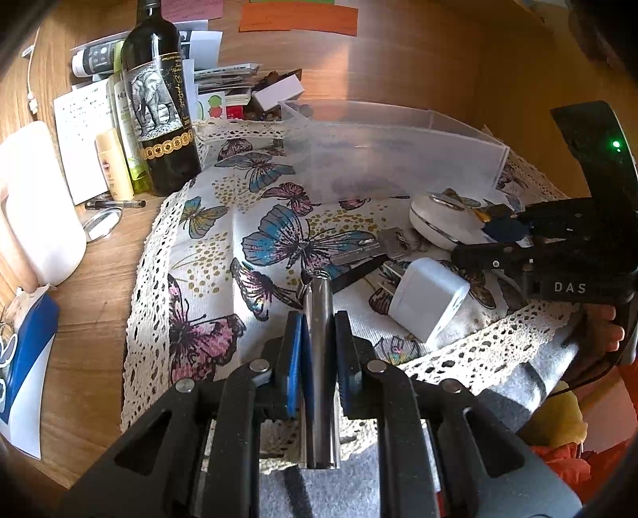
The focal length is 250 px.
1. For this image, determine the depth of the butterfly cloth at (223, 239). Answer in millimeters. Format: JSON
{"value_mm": 164}
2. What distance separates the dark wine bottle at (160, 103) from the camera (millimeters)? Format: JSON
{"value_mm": 168}
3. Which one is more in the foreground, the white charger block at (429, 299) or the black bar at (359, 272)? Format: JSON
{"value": "white charger block"}
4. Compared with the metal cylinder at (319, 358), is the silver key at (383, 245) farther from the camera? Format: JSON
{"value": true}
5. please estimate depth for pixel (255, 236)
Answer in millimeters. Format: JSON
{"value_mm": 172}
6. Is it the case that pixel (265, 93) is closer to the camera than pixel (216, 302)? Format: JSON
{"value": false}
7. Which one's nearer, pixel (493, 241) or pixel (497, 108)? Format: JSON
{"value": "pixel (493, 241)"}
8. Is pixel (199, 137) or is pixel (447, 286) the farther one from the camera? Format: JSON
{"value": "pixel (199, 137)"}
